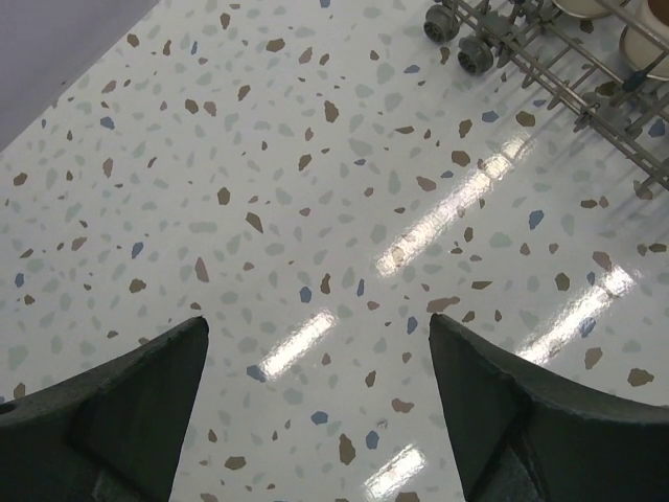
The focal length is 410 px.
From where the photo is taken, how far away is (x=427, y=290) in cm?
37.5

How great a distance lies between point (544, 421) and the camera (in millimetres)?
70

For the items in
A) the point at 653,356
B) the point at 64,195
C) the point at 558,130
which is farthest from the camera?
the point at 64,195

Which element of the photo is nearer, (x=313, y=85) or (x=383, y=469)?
(x=383, y=469)

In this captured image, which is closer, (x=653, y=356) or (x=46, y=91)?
(x=653, y=356)

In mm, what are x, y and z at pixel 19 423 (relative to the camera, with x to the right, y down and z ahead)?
(-50, 26, 62)

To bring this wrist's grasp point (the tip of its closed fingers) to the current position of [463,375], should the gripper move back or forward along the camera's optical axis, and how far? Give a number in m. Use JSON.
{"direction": "back", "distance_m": 0.037}

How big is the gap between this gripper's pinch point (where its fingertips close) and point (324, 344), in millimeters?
243

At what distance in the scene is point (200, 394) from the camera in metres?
0.40

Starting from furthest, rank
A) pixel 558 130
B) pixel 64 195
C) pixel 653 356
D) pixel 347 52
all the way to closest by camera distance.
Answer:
pixel 64 195 > pixel 347 52 > pixel 558 130 > pixel 653 356

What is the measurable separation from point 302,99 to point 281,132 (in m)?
0.04

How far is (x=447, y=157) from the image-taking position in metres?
0.39

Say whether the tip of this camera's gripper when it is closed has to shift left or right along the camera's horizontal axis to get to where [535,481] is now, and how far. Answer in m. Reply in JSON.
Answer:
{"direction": "right", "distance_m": 0.043}

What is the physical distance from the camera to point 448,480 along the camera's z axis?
1.146ft

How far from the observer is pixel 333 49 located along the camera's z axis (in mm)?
425

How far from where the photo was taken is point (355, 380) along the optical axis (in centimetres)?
37.4

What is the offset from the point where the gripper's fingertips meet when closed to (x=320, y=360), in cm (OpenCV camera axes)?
(-1.1, 7.5, 23.4)

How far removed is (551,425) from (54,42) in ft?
1.95

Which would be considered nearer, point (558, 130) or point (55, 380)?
point (558, 130)

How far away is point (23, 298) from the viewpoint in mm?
443

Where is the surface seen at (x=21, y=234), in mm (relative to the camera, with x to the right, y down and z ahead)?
(-361, -22, 455)

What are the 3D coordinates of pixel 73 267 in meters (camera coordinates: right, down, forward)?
(-0.291, 0.014, 0.438)

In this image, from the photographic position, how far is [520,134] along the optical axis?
382mm

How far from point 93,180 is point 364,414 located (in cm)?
38.3

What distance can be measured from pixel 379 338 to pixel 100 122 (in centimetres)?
39.2

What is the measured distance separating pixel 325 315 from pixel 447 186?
0.17 meters

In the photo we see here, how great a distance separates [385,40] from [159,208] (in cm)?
29.5
